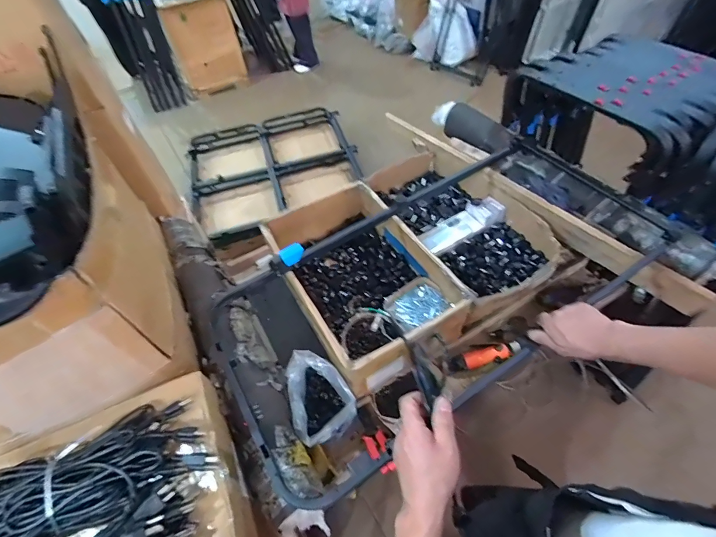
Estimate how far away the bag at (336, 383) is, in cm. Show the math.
Edge pixels: (309, 350), (309, 447)
Actual size parallel to the image plane ≈ 21.5 cm
Size in pixels = 447 - 350 = 97 px
Focal length ≈ 360 px
Depth = focal length × actual size / size in pixels = 360 × 21.5 / 97 = 79.8 cm
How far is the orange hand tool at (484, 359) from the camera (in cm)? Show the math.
Edge pixels: (447, 367), (520, 345)
Actual size parallel to the image plane ≈ 20.0 cm
Size in pixels = √((520 - 447)² + (367 - 345)²) = 76 px
Depth = focal length × actual size / size in pixels = 360 × 20.0 / 76 = 94.7 cm
